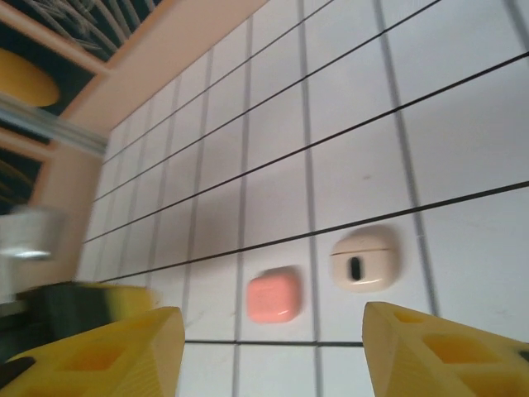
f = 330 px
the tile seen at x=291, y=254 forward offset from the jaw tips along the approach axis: 8 in
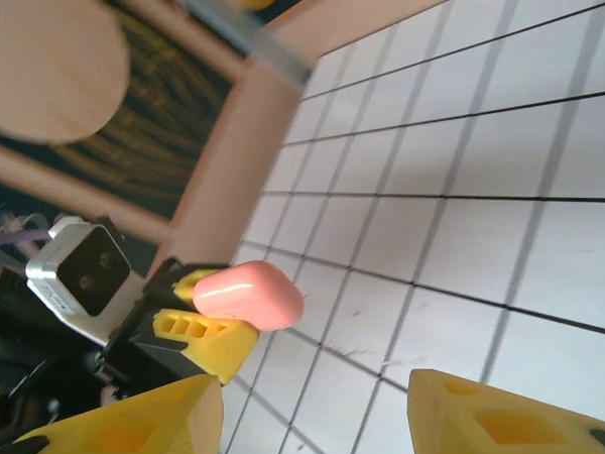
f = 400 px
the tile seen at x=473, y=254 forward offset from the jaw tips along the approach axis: 10 in
